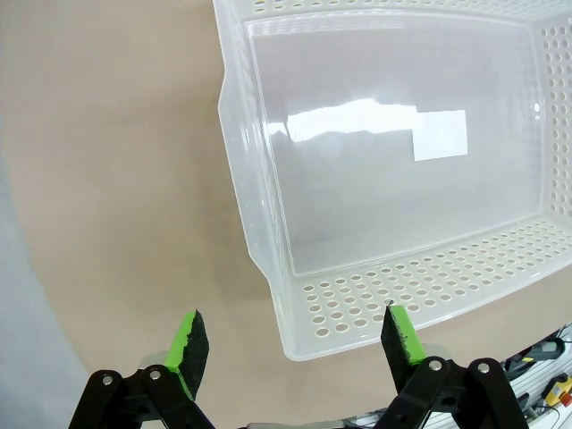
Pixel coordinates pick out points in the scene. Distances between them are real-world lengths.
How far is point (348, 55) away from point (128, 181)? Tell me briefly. 17.5 centimetres
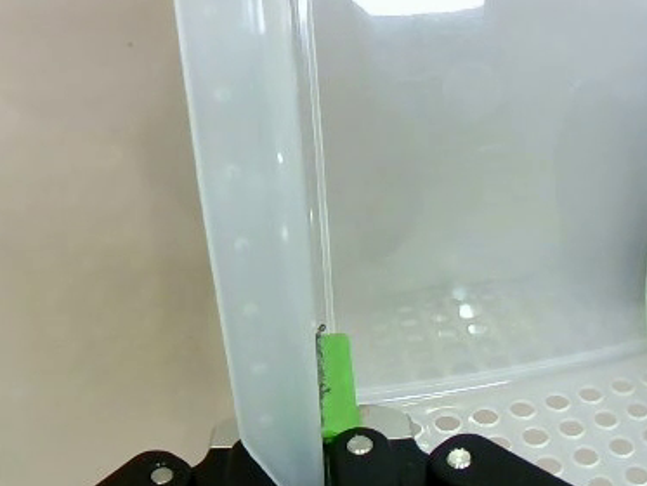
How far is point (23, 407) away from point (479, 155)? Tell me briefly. 19.0 centimetres
